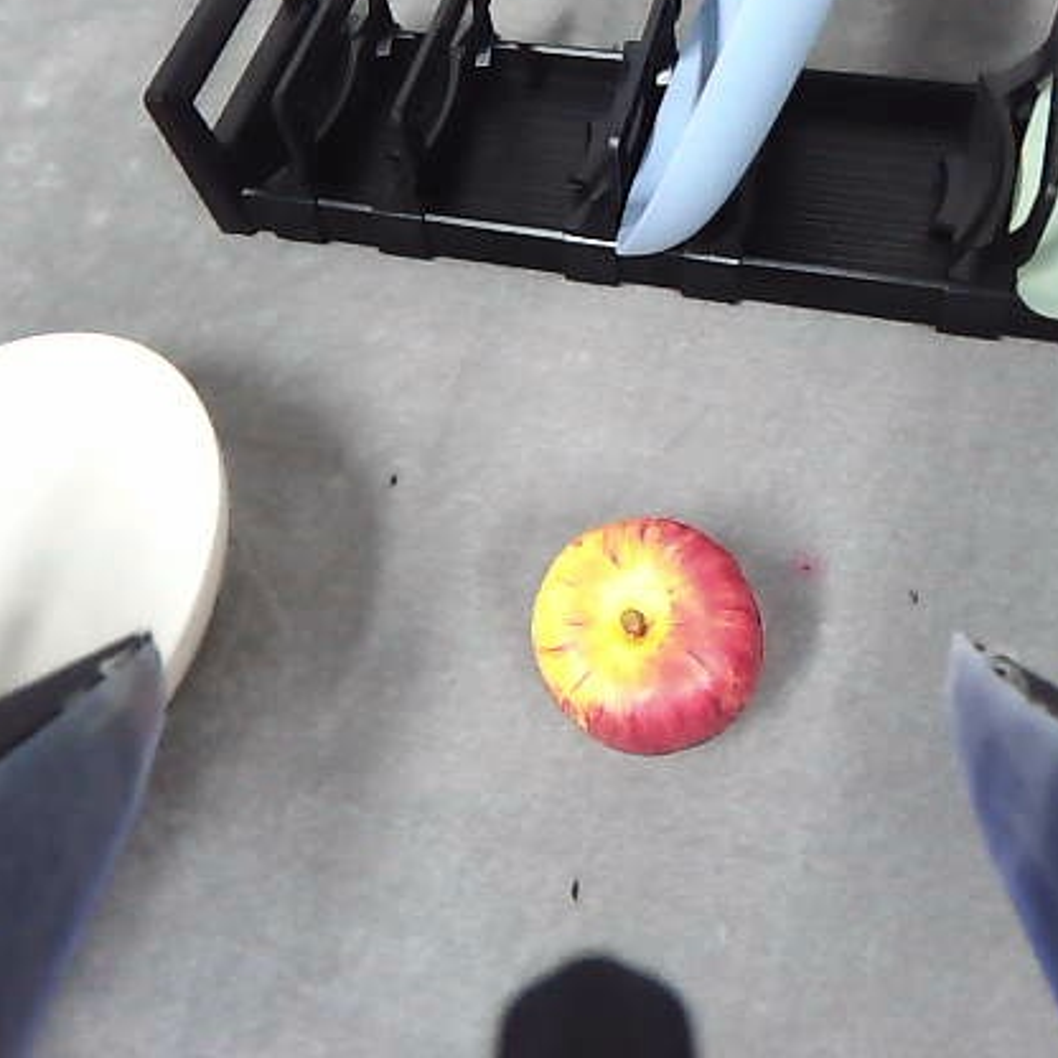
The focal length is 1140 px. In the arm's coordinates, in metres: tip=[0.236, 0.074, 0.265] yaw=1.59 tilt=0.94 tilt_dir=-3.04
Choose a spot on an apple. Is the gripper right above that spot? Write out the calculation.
Apple: pixel (649, 639)
Spot straight below the gripper: (666, 981)
Error right in the image ~ 0.000 m
Error up in the image ~ 0.083 m
Image right, in the arm's axes = (cos(yaw), sin(yaw)) = (cos(1.59), sin(1.59)) = (-0.019, 1.000)
Image up, in the arm's axes = (-sin(yaw), cos(yaw)) = (-1.000, -0.019)
Move = error right * image right + error up * image up = 0.000 * (-0.019, 1.000) + 0.083 * (-1.000, -0.019) = (-0.083, -0.002) m
Target = tip + move = (0.236, 0.074) + (-0.083, -0.002) = (0.153, 0.072) m
Distance to move = sqrt((-0.083)**2 + (-0.002)**2) = 0.083 m
Lined up (within 0.02 m)? 0.083 >= 0.02, so no
